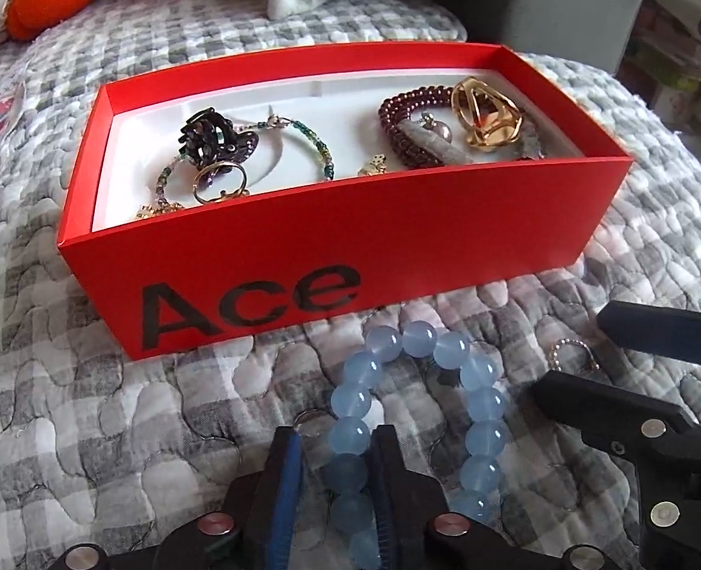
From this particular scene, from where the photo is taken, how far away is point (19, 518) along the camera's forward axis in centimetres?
9.4

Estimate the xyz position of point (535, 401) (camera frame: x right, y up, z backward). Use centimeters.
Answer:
(6.1, -3.8, -13.3)

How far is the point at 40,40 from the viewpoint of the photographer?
1.416ft

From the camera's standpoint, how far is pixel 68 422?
117 mm

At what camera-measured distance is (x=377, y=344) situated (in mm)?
140

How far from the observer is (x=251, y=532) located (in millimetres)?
71

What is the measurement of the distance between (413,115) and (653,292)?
0.430 feet

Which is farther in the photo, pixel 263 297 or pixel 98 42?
pixel 98 42

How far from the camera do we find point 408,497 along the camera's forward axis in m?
0.09

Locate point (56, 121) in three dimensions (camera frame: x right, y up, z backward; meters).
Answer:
(-0.199, 0.117, -0.238)

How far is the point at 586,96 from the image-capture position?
28.2 centimetres

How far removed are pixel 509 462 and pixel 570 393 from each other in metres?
0.03

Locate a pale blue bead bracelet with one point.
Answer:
[480, 414]

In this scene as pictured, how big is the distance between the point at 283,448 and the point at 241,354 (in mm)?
46

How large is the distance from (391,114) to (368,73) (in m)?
0.03

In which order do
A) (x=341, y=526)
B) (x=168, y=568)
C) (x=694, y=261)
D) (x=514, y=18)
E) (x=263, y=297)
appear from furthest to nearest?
(x=514, y=18) > (x=694, y=261) > (x=263, y=297) > (x=341, y=526) > (x=168, y=568)

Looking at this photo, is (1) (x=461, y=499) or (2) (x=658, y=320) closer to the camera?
(1) (x=461, y=499)

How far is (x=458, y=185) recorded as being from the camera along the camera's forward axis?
0.12m
